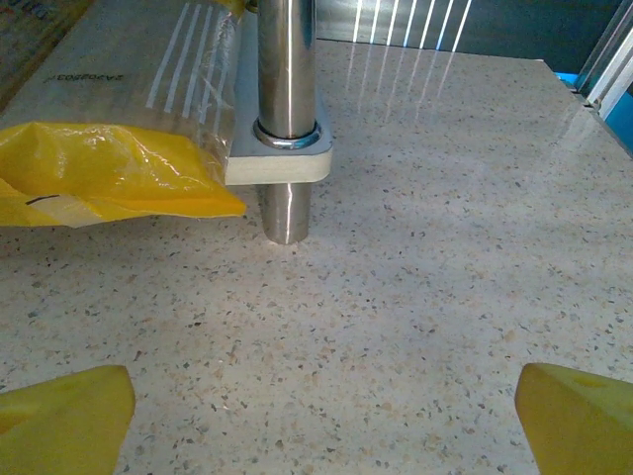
- the spot at pixel 198,23 range from camera (centimetres): 18
- estimated depth of the yellow box at pixel 108,168 (centimetres): 11
- depth of the spot at pixel 585,245 (centimetres): 24
- the spot at pixel 406,444-the spot at pixel 515,354 closer to camera: spot at pixel 406,444
- depth at the spot at pixel 109,162 (centimetres): 11
- camera-to-spot at pixel 549,288 distance (centimetres): 21
